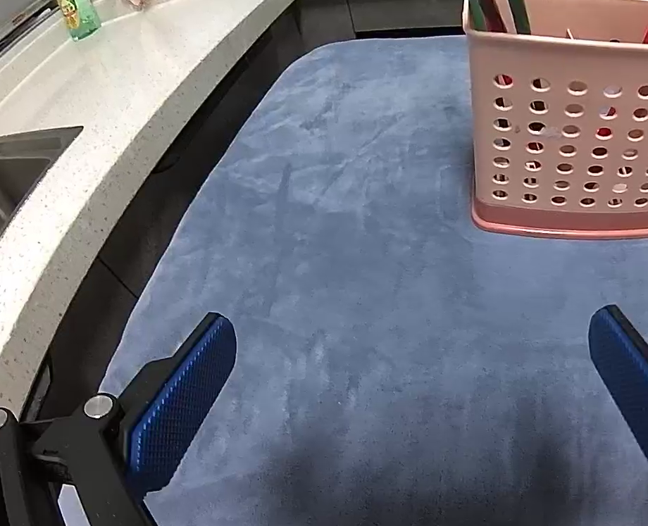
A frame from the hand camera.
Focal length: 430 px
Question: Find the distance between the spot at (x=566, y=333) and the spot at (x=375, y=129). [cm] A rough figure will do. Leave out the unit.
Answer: 24

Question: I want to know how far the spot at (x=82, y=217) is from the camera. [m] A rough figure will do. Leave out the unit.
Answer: 0.33

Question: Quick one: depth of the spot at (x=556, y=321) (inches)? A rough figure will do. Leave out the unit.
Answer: 9

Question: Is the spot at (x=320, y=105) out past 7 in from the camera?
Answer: yes

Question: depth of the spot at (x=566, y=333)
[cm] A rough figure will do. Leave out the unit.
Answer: 22

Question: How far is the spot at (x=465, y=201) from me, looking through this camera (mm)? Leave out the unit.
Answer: 299

